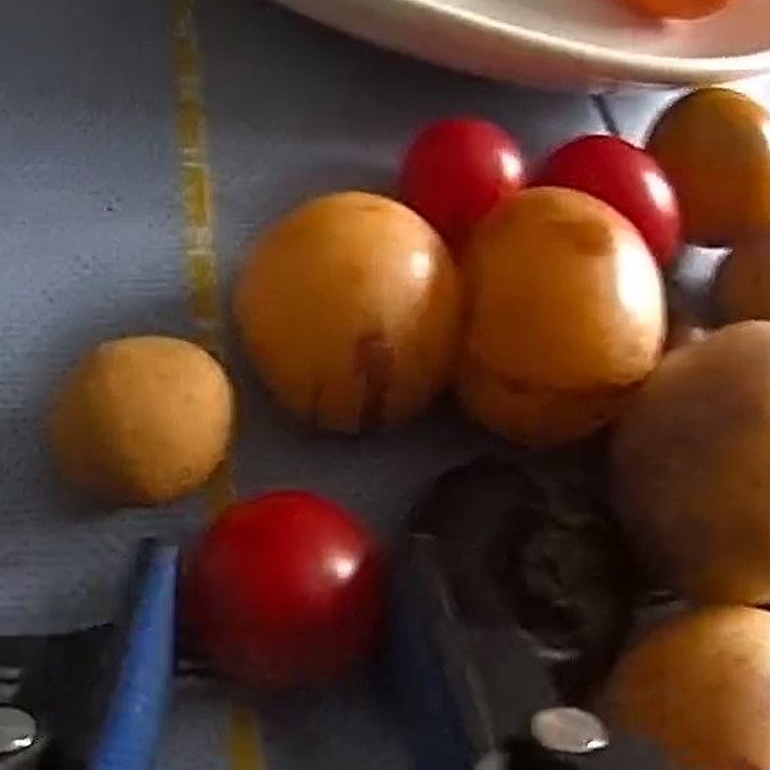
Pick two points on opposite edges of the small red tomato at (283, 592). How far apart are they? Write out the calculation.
Actual size ≈ 2.9 cm
Edges: (283, 491), (283, 689)
Size in pixels = 689 - 491 = 198 px
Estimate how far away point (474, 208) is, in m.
0.159
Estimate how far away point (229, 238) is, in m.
0.171
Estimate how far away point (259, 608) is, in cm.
11.6
